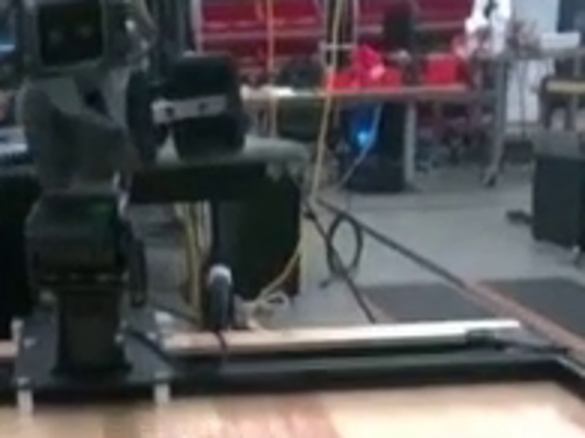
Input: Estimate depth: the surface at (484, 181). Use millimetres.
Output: The depth is 5066 mm.
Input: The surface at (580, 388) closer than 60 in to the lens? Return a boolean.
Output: true
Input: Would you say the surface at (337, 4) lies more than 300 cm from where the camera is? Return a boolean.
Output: true
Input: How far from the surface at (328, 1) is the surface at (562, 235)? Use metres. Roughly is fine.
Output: About 1.47 m apart.
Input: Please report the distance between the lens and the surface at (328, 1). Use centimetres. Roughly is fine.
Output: Roughly 464 cm.
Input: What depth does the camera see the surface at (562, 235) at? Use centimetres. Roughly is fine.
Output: Maybe 476 cm.
